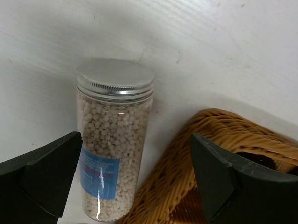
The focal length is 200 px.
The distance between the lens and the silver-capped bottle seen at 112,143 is 14.6 centimetres.
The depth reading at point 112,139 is 14.5 centimetres.
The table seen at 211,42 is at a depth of 17.4 centimetres.
